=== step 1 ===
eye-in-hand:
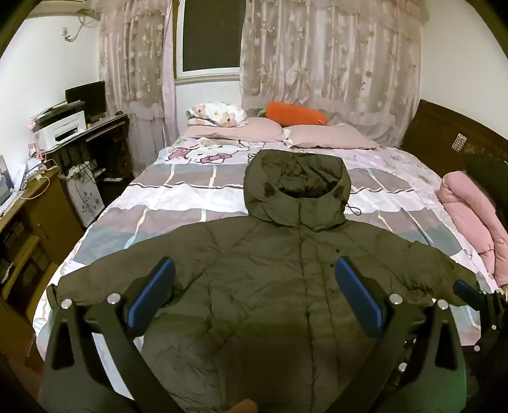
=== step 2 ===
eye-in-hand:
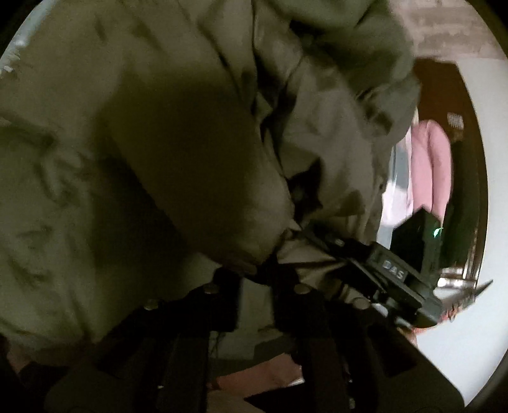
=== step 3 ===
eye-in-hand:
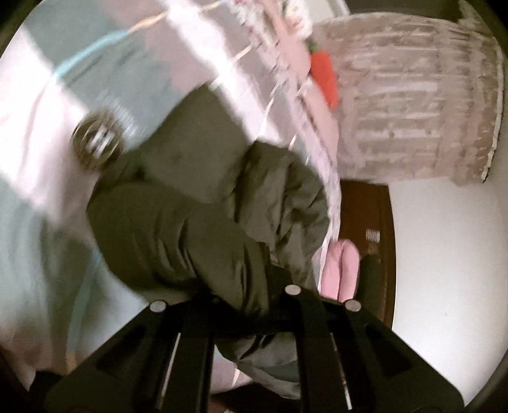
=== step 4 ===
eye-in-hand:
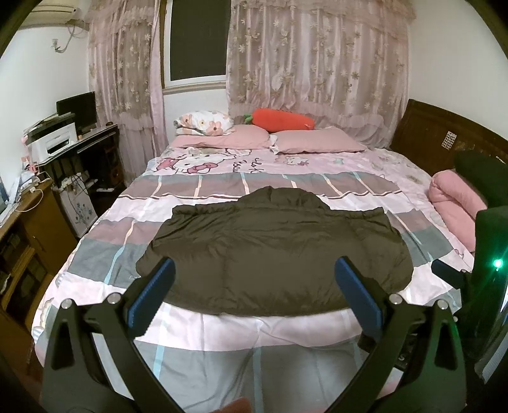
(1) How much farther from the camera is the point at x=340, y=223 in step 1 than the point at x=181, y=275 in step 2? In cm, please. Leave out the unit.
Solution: 37.8
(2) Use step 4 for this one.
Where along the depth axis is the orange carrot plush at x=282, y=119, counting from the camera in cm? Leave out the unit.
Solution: 137.0
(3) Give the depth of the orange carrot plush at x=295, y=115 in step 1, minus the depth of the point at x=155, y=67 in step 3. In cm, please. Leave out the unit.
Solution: 112.4
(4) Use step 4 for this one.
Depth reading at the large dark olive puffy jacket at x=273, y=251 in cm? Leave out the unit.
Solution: 35.3
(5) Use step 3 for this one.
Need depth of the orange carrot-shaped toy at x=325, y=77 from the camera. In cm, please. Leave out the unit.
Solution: 107.8
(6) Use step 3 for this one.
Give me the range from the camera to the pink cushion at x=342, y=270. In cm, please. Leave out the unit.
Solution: 108.6
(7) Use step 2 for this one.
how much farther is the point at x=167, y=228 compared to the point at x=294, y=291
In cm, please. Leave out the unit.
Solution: 5.5
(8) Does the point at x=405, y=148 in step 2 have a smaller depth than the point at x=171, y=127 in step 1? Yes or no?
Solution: Yes
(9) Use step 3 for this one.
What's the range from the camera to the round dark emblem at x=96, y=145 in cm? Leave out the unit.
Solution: 15.7
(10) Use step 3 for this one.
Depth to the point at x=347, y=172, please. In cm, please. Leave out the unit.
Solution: 184.2
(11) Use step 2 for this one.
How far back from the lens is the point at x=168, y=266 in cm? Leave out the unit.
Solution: 13.5
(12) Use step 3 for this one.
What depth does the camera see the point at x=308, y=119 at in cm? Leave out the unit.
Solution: 102.5
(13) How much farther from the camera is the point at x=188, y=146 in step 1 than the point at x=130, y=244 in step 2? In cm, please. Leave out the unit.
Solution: 96.7
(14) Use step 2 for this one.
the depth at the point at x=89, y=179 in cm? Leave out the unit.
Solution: 10.0
